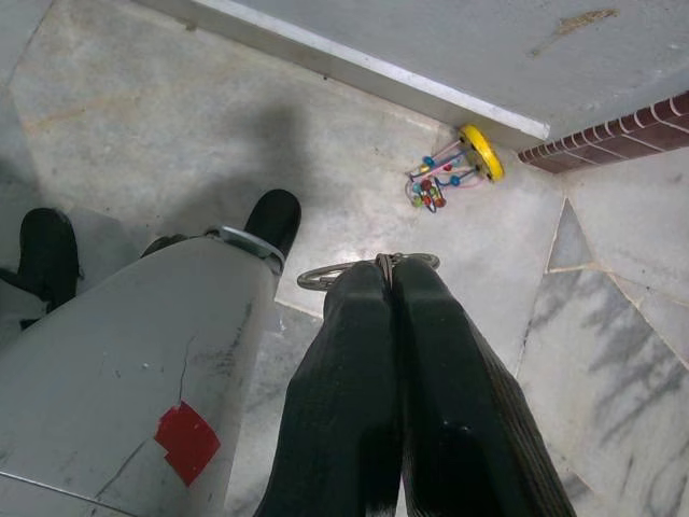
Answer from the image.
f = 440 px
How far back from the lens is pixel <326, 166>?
Approximately 63.5cm
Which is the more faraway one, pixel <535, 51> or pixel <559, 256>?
Pixel <559, 256>
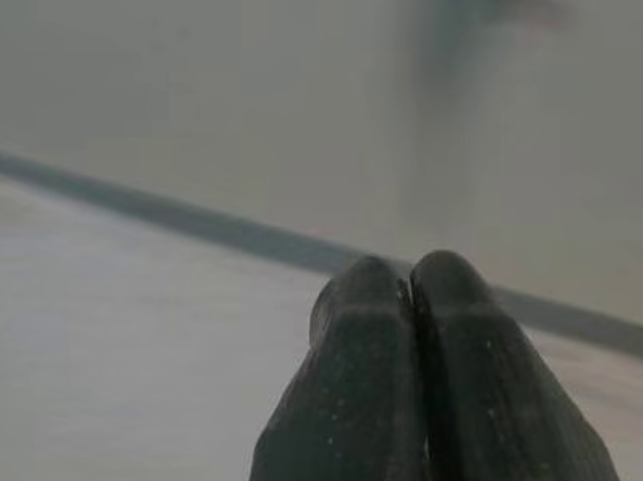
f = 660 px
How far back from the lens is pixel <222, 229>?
Approximately 23.2cm
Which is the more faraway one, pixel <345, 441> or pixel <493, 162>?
Pixel <493, 162>
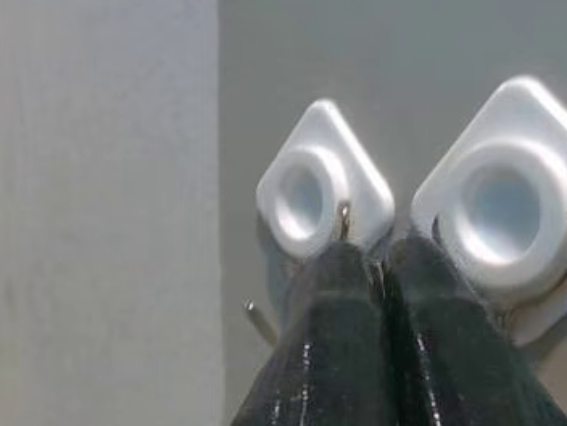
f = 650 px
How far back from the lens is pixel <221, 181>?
Approximately 22.7cm
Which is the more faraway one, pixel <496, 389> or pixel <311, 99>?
Pixel <311, 99>
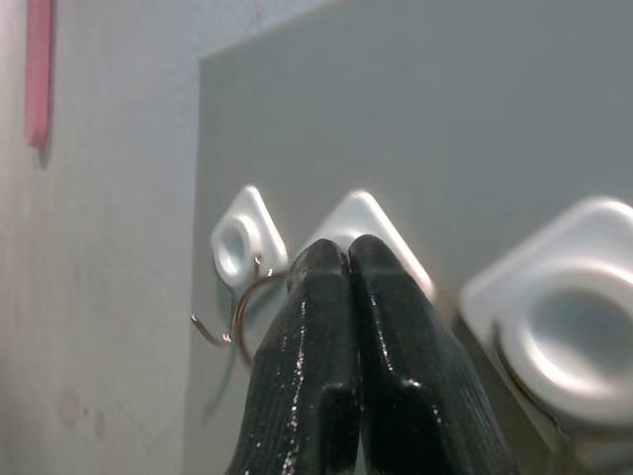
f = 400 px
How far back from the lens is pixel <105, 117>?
Approximately 34.2cm
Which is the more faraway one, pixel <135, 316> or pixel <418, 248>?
Pixel <135, 316>
